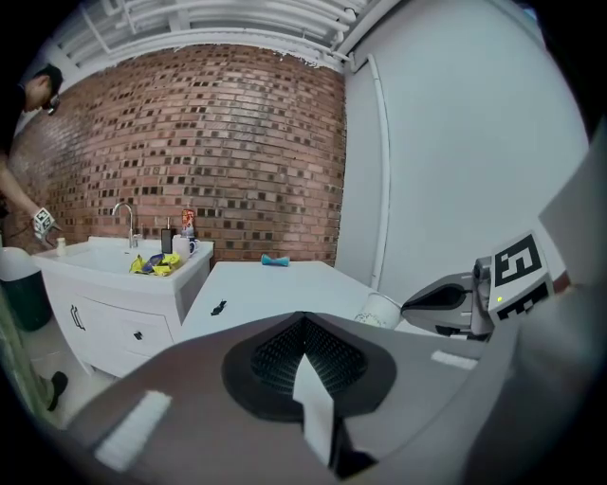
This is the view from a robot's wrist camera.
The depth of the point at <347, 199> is 0.960 m.
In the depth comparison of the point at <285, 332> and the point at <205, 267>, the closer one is the point at <285, 332>.
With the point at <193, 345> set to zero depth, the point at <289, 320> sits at 0.040 m.
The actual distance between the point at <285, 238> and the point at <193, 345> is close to 0.865 m.
